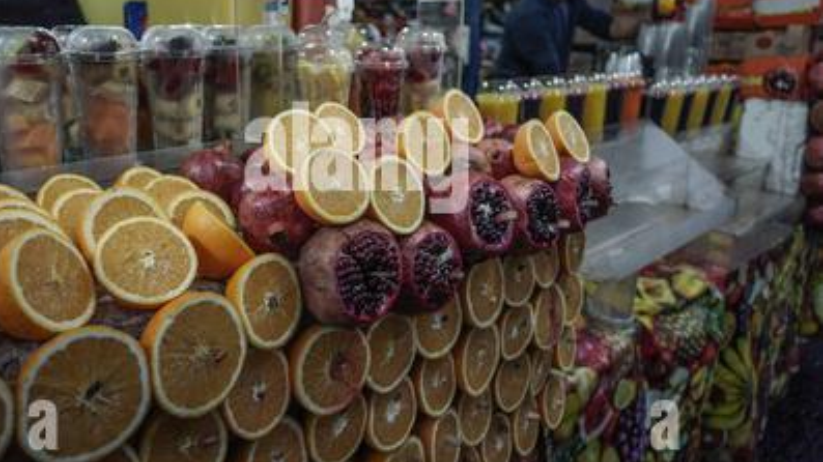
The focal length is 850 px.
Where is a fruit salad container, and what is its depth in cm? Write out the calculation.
Position in the image: (23, 94)
Edges: (15, 27), (34, 166)
Size in the image = sqrt((34 - 15)^2 + (166 - 27)^2) = 140 px
Physical size: about 15.5 cm
Depth = focal length * physical size / size in the image = 850 * 15.5 / 140 = 94.1 cm
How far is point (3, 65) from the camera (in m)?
0.923
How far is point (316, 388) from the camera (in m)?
0.872
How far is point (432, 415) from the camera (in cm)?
100.7
